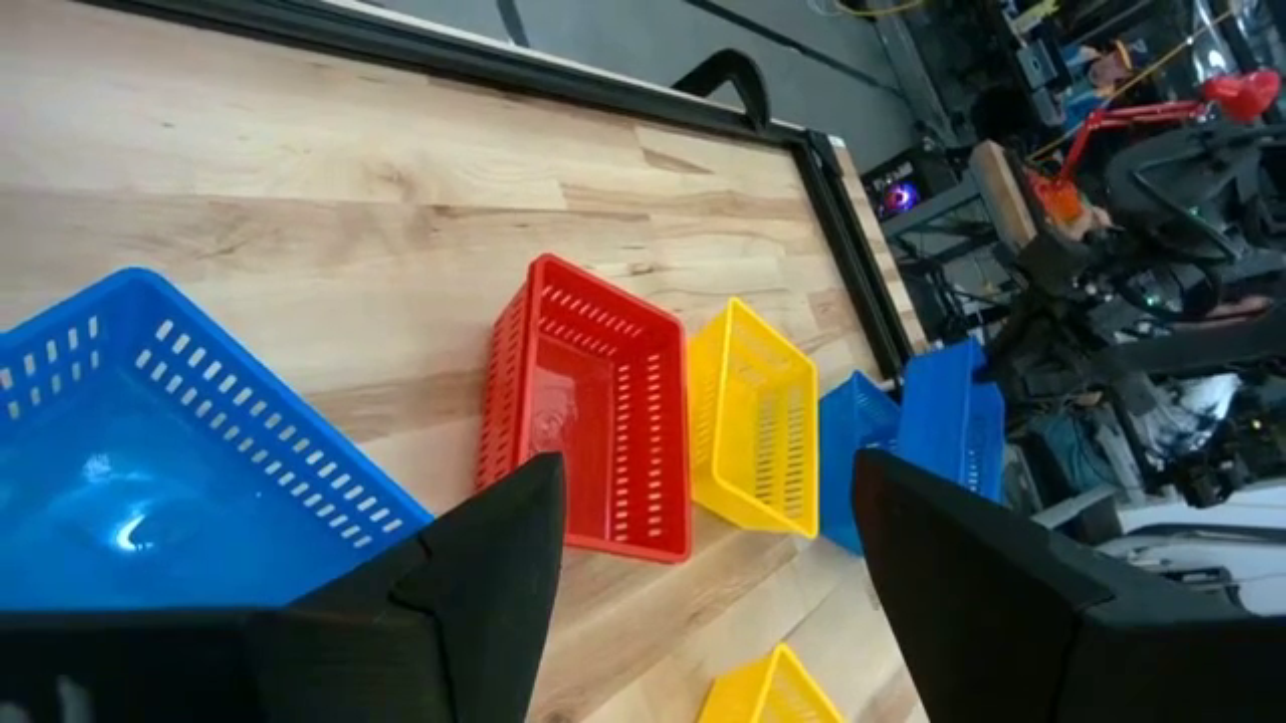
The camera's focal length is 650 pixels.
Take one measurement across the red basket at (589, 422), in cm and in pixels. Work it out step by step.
Actual size ≈ 11.8 cm
Edges: (485, 394), (689, 418)
Size in pixels = sqrt((689 - 485)^2 + (418 - 394)^2) = 205 px
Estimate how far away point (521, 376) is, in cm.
31.7
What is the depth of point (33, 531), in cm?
22.6
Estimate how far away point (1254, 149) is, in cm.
40.2
